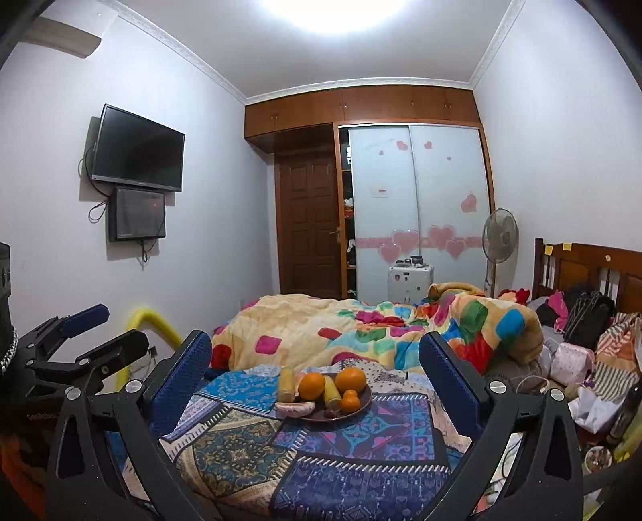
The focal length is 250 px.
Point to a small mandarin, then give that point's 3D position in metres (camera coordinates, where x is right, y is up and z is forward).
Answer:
(350, 402), at (0.067, -0.251, 0.404)

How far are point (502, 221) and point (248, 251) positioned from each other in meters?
2.404

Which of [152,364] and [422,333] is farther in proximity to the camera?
[152,364]

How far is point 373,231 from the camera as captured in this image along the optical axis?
225.1 cm

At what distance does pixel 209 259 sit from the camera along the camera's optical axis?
191.1 cm

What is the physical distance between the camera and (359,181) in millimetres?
2233

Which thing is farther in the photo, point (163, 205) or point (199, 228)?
point (199, 228)

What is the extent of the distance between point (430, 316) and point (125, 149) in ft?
6.061

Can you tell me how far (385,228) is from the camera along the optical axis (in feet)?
7.261

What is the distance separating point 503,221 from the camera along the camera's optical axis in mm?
1459

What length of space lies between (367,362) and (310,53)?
2.324m

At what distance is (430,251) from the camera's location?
210.5 centimetres

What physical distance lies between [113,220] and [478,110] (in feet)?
10.380

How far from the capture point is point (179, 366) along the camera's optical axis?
3.33 inches

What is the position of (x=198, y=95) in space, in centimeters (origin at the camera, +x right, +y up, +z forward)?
(-98.0, 145.9, 158.0)

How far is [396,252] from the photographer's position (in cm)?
220.0

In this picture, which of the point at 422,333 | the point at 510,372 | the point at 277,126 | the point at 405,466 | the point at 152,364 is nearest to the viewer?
the point at 405,466

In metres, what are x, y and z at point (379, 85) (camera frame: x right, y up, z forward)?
(0.678, 1.858, 1.988)
